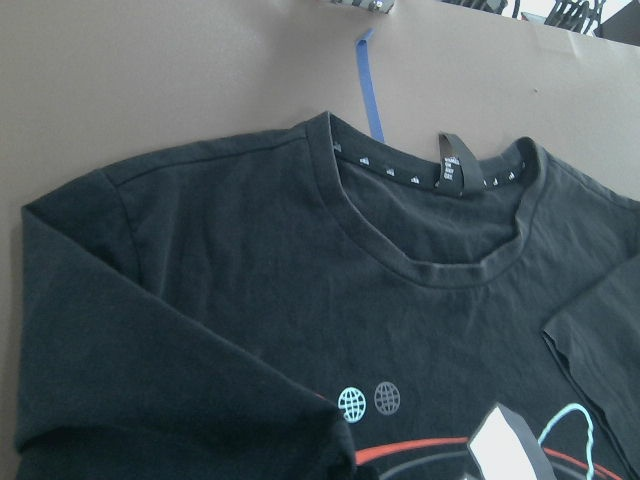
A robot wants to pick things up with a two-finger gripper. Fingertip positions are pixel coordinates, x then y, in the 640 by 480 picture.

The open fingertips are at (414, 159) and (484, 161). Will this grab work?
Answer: Yes

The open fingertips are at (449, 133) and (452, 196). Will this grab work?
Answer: No

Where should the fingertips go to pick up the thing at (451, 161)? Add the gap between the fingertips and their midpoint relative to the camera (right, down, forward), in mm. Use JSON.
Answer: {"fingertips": [[414, 165], [489, 175]], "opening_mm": 69, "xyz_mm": [98, -53, 342]}

